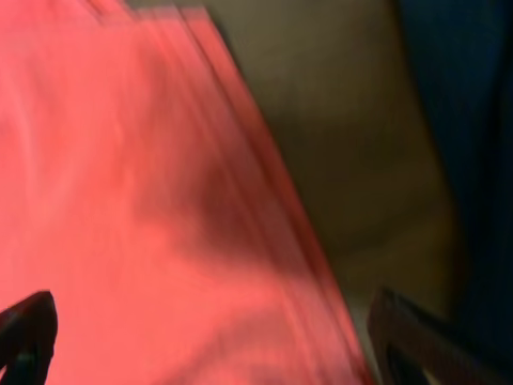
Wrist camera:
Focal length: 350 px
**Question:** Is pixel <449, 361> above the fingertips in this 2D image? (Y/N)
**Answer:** N.

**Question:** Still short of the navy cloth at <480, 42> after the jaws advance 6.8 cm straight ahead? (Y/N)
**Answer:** Y

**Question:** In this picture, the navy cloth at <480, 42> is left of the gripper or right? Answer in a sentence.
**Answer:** The side of the gripper that the navy cloth at <480, 42> is on is the right.

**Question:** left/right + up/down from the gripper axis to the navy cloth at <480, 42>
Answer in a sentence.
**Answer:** The sideways and vertical offset from the gripper's axis to the navy cloth at <480, 42> is 11.7 cm to the right and 6.8 cm up.

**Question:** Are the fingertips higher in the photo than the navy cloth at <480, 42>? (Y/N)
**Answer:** N.

